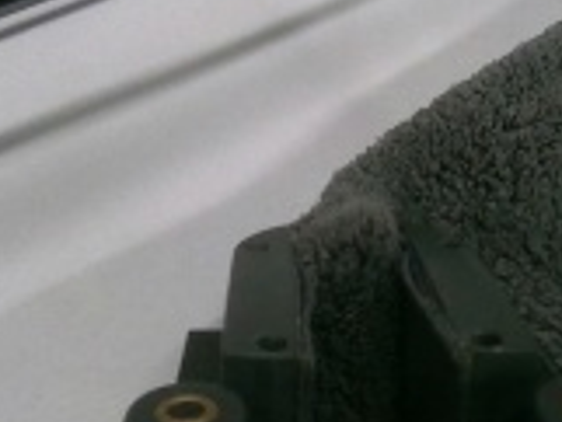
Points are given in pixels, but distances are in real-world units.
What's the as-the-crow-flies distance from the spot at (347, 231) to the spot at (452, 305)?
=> roughly 1.6 cm
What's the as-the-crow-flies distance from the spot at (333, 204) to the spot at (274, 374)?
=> roughly 3.1 cm
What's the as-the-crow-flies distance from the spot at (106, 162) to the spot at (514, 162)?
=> roughly 6.3 cm
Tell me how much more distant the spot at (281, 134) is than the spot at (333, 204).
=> roughly 4.0 cm
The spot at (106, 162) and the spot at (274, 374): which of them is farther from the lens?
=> the spot at (106, 162)
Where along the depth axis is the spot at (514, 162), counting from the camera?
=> roughly 10.2 cm
